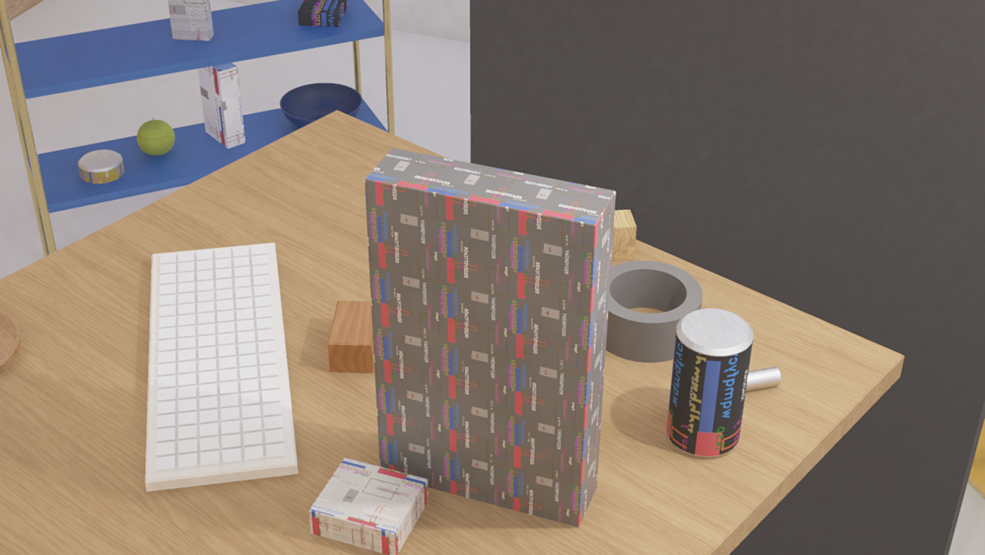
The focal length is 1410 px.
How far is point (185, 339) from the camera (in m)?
1.37
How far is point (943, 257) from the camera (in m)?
1.63
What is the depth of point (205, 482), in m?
1.22
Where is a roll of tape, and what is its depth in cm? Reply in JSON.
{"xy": [653, 294], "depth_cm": 143.3}
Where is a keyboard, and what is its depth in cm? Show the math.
Pixel: (217, 370)
Edges: (148, 373), (286, 359)
Span in pixels = √((286 - 148)² + (373 - 359)²) = 139 px
True span ≈ 12.9 cm
Depth = focal length × true span / span in pixels = 1410 × 12.9 / 139 = 130.9 cm
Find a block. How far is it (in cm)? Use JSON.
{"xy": [623, 236], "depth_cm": 149.7}
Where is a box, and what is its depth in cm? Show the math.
Pixel: (369, 506)
Edges: (321, 492), (416, 519)
Span in pixels = √((416 - 321)² + (519 - 492)²) = 99 px
True span ≈ 8.3 cm
Depth = focal length × true span / span in pixels = 1410 × 8.3 / 99 = 118.2 cm
